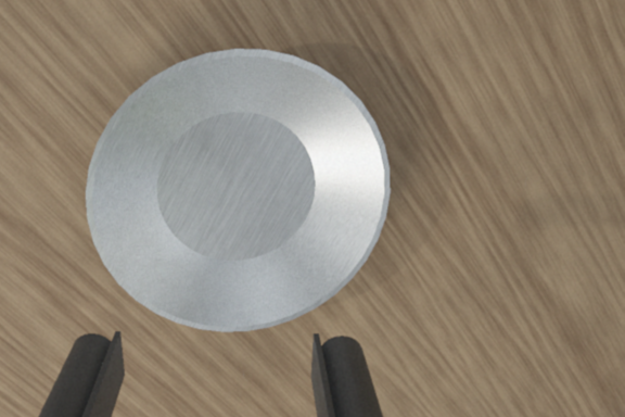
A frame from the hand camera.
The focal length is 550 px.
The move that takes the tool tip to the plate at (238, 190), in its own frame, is 0.4 cm to the right, 0.9 cm up and 12.2 cm forward.
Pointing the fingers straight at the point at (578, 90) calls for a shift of 18.1 cm to the right and 5.6 cm up.
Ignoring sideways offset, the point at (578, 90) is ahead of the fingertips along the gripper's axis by 15.0 cm.
